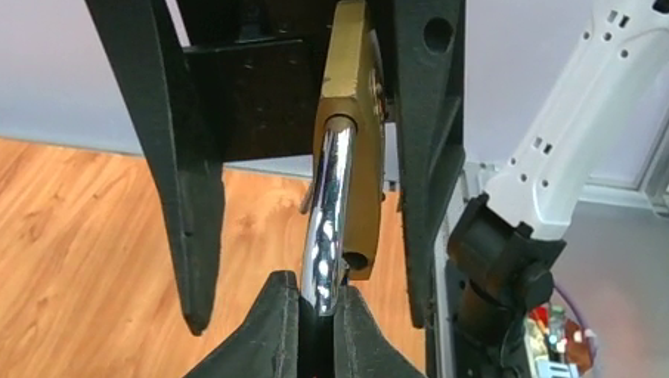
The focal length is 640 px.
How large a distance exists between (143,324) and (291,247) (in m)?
0.182

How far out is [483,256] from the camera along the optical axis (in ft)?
1.741

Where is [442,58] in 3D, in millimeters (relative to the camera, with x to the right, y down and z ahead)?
(29, -35, 174)

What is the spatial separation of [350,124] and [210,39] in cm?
8.7

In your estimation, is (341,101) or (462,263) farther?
(462,263)

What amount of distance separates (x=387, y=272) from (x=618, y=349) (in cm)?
23.9

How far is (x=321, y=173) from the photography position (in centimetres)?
13.7

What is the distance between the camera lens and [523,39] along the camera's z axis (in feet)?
2.541

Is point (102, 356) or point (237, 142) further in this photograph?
point (102, 356)

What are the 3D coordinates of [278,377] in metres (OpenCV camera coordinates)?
(-0.008, 0.026, 0.086)

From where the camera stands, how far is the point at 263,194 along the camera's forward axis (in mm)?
774

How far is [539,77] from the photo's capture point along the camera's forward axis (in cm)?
80.0

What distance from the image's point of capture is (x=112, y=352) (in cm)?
55.9

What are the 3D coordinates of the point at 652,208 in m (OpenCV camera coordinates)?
(0.407, 0.026, 0.825)

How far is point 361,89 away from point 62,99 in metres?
0.816

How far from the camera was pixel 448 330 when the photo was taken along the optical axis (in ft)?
2.008

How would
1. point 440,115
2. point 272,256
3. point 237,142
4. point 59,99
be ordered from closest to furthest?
point 440,115 < point 237,142 < point 272,256 < point 59,99

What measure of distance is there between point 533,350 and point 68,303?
1.465ft

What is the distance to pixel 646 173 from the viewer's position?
2.758ft

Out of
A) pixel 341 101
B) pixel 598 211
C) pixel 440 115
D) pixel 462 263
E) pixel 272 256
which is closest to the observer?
pixel 341 101

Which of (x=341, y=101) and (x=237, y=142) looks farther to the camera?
(x=237, y=142)

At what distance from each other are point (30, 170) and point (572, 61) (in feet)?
2.035

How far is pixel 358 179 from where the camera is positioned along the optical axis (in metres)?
0.148
